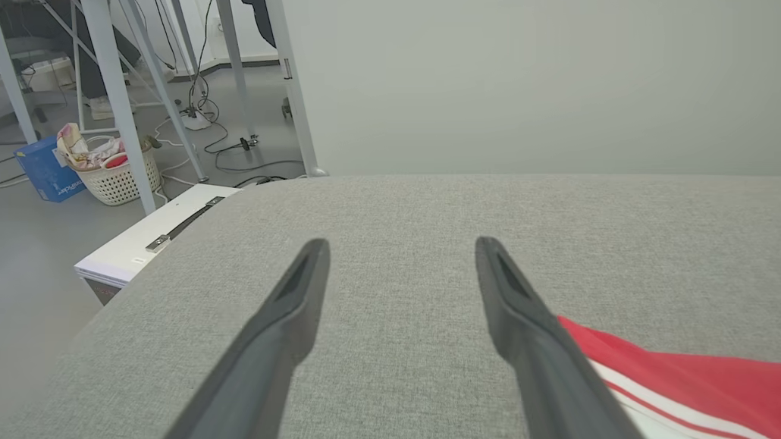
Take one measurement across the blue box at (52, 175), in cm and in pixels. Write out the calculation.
Actual size ≈ 22.0 cm
Edges: (33, 143), (66, 198)
Apparent size = √((66 - 33)² + (198 - 143)²) = 64 px
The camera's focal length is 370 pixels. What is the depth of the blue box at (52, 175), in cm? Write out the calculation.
Distance from the camera = focal length × actual size / apparent size = 370 × 22.0 / 64 = 127.2 cm
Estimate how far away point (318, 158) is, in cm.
75.8
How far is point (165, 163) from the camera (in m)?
1.496
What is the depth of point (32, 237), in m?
1.225
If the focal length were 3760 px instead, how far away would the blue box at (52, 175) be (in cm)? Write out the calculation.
Distance from the camera = focal length × actual size / apparent size = 3760 × 22.0 / 64 = 1292.5 cm
